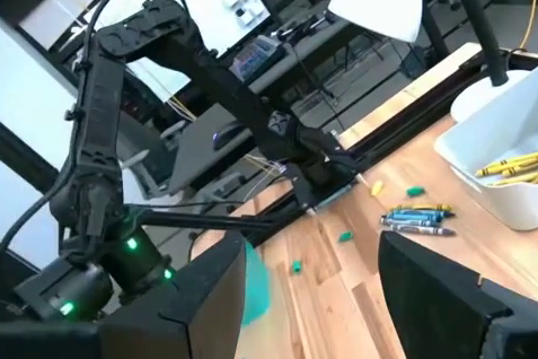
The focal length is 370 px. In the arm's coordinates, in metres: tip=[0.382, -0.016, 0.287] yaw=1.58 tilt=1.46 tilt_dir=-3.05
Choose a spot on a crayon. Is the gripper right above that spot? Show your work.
Crayon: at (440, 207)
Spot straight below the gripper: below the picture
Offset right in the picture ≈ 0.050 m
Offset up in the picture ≈ 0.326 m
Picture right, in the arm's axes = (cos(yaw), sin(yaw)) = (cos(1.58), sin(1.58)) = (-0.009, 1.000)
Picture up, in the arm's axes = (-sin(yaw), cos(yaw)) = (-1.000, -0.009)
Move = offset right · picture right + offset up · picture up = 0.050 · (-0.009, 1.000) + 0.326 · (-1.000, -0.009) = (-0.326, 0.047) m
Target = tip + move = (0.382, -0.016) + (-0.326, 0.047) = (0.056, 0.031) m
Length of the move = √((-0.326)² + 0.047²) = 0.329 m
Lined up (within 0.02 m)? 0.329 ≥ 0.02, so no
